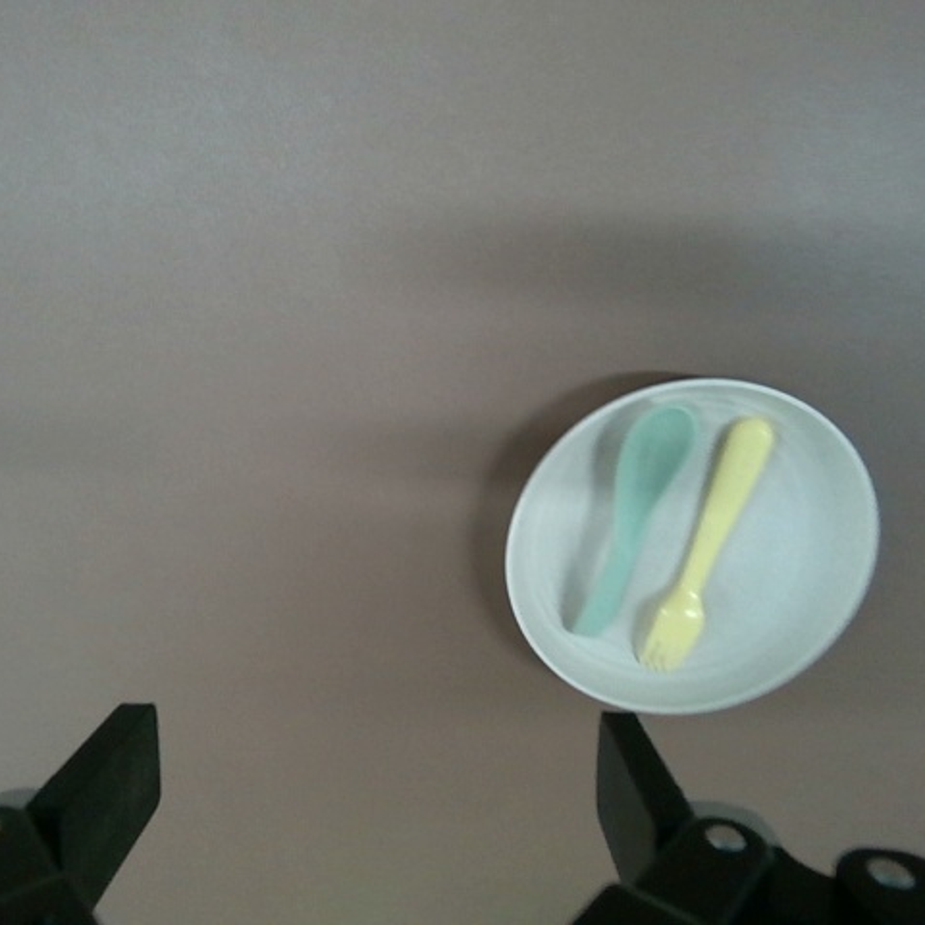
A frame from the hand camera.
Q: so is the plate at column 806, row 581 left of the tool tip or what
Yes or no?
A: No
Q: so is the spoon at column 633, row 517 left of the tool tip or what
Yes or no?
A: No
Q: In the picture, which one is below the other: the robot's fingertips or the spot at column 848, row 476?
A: The robot's fingertips appear below the spot at column 848, row 476 in the picture.
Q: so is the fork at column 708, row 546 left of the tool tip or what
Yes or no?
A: No
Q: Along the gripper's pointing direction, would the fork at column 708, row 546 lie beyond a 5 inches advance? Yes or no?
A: Yes
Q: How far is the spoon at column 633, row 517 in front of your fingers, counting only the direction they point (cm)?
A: Approximately 24.7 centimetres.
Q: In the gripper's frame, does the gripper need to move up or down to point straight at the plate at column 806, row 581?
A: Move the gripper down.
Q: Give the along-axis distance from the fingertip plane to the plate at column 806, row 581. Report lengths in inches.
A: About 10.4 inches along the axis.
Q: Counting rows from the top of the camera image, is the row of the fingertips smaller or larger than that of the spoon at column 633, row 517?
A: The row number is larger for the fingertips.
